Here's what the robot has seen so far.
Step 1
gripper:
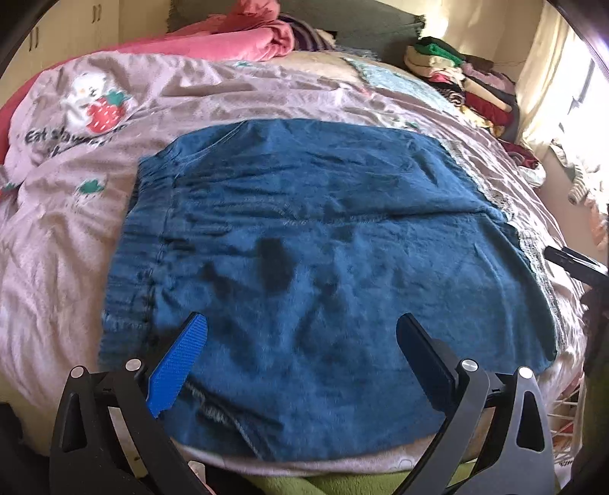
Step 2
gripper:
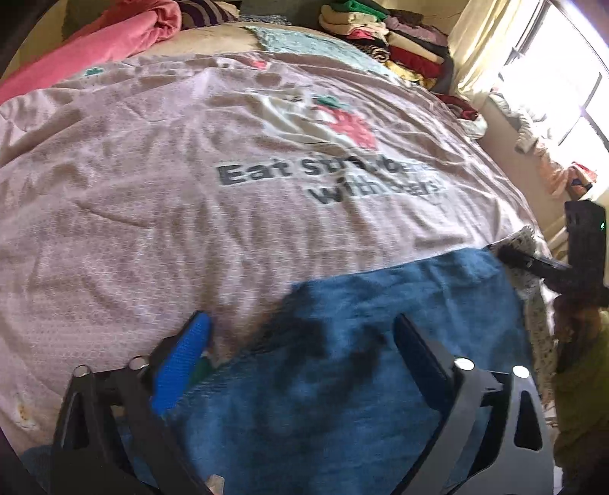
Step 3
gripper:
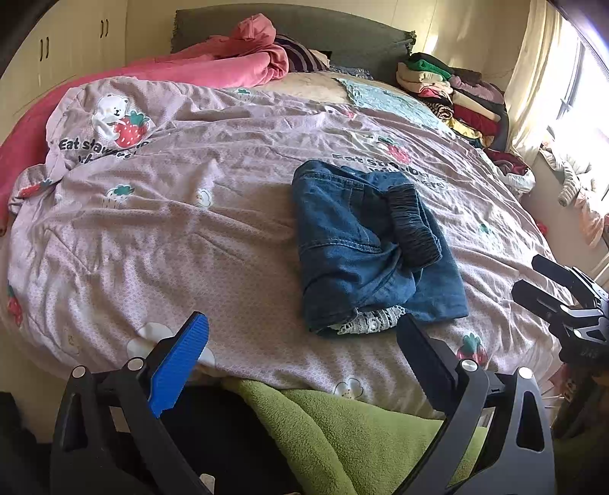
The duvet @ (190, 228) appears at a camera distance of 8.4in.
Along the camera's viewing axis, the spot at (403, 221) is 8.3in out.
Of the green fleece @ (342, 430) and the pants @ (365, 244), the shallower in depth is the green fleece.
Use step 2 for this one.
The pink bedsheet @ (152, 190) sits 5.0in from the camera.
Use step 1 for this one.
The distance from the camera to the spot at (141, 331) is 3.9in.
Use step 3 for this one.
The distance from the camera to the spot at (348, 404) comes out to 5.8in.
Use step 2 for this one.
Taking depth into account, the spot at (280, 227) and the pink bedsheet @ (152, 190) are 3.5in apart.
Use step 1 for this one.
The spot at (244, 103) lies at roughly 11.3in from the camera.
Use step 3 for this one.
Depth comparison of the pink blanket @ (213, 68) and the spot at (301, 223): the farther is the pink blanket @ (213, 68).
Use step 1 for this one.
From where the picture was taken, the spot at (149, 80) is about 10.3in away.
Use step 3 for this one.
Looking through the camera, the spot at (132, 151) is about 12.8in away.
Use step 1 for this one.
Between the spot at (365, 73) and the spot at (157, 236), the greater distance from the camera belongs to the spot at (365, 73).
